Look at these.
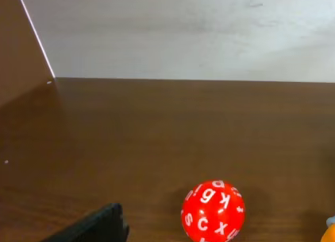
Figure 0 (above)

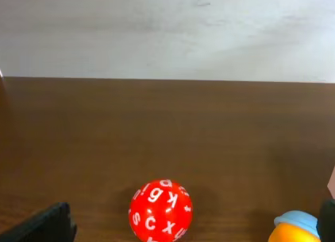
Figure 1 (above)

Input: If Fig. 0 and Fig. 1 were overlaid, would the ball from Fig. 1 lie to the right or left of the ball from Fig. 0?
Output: left
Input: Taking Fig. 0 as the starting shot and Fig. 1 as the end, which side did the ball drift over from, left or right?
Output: right
